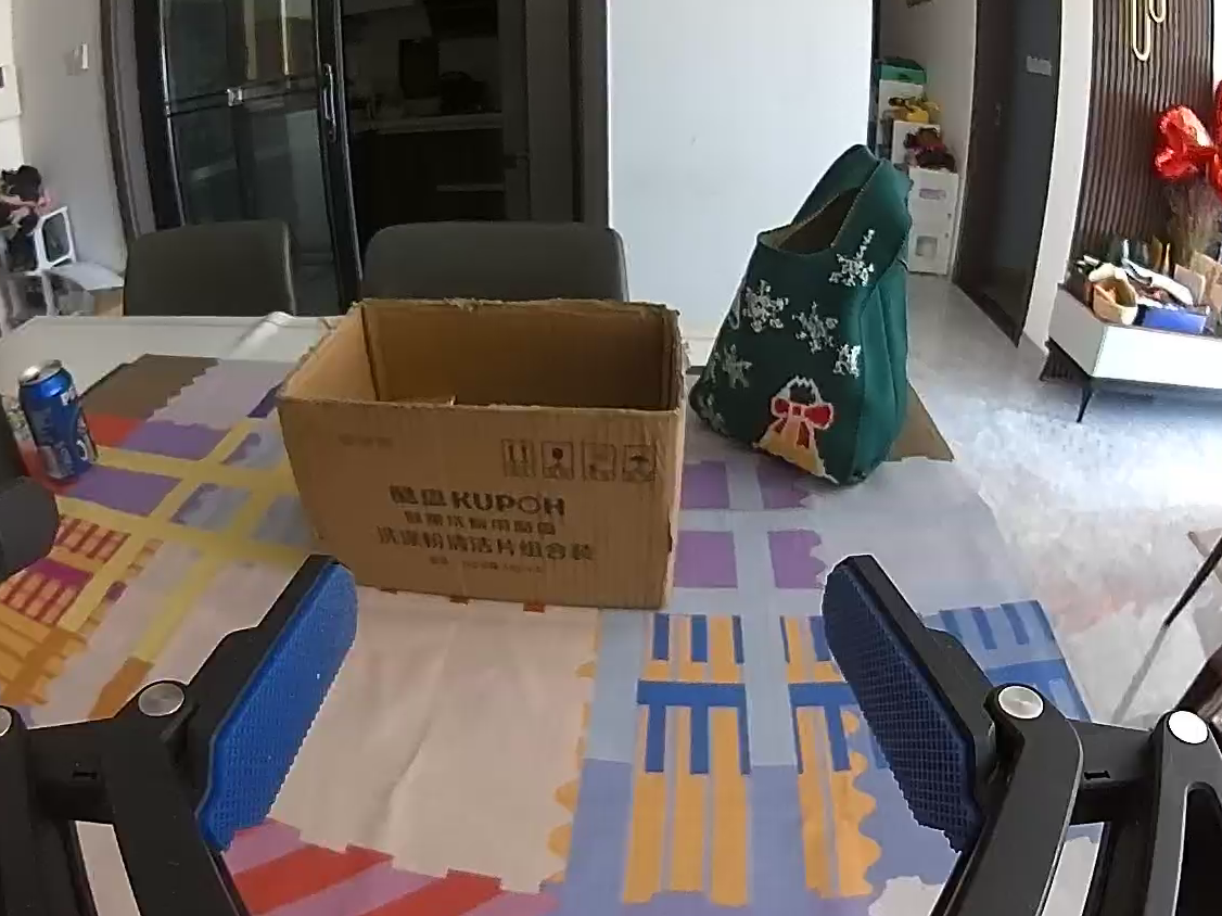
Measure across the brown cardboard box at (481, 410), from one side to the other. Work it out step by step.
True span ~ 20.5 cm
Edges: (473, 596), (486, 302)
Span in the image = sqrt((486 - 473)**2 + (596 - 302)**2) = 294 px
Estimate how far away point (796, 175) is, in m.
1.452
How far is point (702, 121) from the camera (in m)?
1.425
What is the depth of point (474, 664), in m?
0.366
